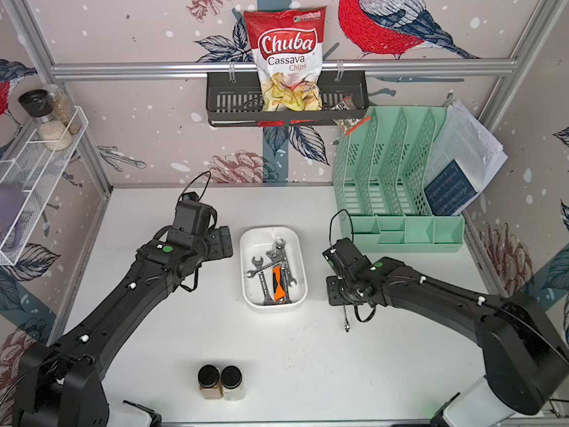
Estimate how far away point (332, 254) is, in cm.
71.8
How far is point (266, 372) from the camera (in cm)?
84.9
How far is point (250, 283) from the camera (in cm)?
99.1
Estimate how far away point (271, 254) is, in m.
1.042
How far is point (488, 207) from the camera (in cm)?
110.6
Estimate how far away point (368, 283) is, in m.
0.644
